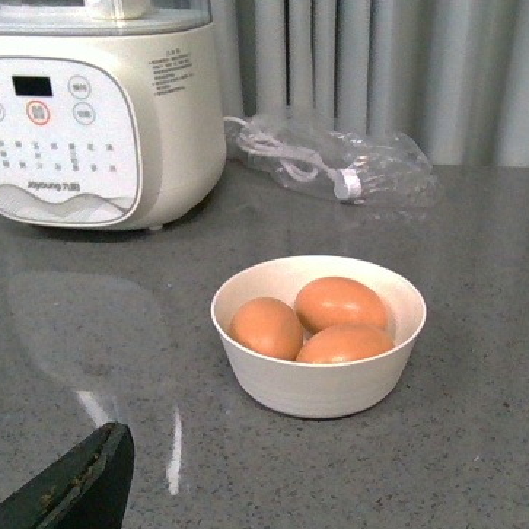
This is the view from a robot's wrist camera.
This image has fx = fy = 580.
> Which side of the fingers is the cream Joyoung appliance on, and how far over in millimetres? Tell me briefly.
177mm left, approximately.
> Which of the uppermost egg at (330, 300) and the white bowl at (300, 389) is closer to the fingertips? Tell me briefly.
Should be the white bowl.
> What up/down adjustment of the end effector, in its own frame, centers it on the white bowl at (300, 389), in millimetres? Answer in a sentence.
Go 112mm down.
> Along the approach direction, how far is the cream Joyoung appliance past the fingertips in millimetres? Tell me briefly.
376mm ahead.
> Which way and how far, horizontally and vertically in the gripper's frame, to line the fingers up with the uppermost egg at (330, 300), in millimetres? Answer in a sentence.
Move the gripper 3mm right and 101mm down.
